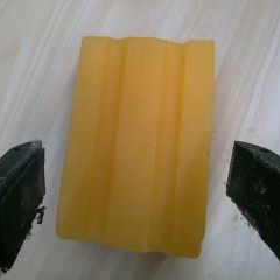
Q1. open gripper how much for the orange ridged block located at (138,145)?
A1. 6.9cm

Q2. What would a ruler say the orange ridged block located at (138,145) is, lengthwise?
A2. 10.6cm

